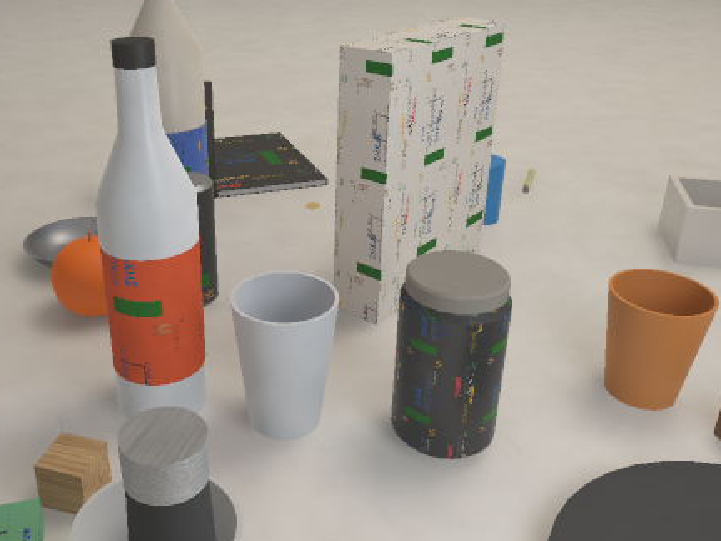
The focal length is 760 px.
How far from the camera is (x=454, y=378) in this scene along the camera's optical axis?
55.4cm

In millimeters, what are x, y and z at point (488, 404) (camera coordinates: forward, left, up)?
(577, -92, -98)

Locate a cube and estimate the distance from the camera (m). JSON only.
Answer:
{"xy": [72, 471], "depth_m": 0.503}

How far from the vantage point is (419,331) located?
0.548m

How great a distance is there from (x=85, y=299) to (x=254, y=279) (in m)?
0.212

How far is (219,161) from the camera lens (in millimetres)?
1147

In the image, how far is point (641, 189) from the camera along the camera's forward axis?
1123mm

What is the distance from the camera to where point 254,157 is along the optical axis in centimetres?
116.5

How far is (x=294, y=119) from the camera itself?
4.571 feet

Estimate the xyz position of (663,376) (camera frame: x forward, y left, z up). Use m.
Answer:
(0.644, -0.239, -0.084)

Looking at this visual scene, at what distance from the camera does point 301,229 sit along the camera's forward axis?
95.7cm

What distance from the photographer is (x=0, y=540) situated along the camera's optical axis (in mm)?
463
